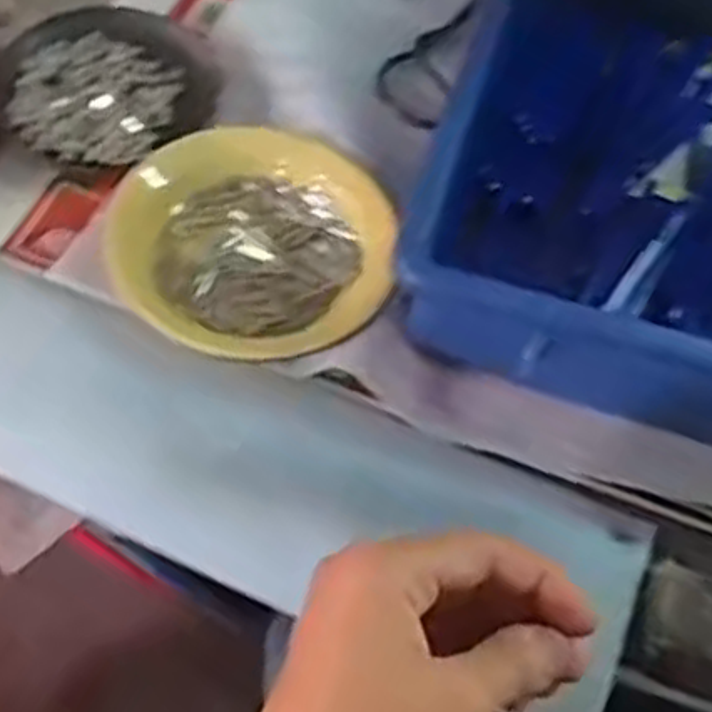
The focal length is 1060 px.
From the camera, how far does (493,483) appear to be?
0.457 m

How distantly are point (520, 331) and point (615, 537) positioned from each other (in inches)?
3.63

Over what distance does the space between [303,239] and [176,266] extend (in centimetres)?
6.3

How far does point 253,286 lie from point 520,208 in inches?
5.47

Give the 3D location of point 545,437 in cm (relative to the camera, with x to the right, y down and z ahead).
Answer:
(8.1, 3.4, 47.1)

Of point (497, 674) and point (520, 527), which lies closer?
point (497, 674)

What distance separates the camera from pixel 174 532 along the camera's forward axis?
0.435 meters

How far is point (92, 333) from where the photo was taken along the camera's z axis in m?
0.470

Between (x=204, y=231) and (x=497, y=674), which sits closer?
(x=497, y=674)

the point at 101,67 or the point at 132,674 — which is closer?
the point at 101,67

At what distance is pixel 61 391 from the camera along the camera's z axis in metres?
0.456

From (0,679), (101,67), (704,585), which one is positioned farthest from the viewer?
(0,679)

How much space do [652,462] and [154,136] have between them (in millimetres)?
278

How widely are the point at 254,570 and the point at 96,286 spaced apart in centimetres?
14.9

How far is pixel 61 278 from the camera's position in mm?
483

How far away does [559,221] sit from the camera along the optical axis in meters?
0.527

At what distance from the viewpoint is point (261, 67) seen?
1.815 ft

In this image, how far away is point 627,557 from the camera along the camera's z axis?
1.461ft

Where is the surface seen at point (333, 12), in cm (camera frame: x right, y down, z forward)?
(-1.2, -19.4, 58.3)

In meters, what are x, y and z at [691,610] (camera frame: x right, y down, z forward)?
(0.125, 0.094, 0.423)

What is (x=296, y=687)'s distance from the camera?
0.320 metres

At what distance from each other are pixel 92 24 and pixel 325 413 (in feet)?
0.833

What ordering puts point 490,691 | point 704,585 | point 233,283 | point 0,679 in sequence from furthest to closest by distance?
point 0,679 > point 233,283 > point 704,585 > point 490,691
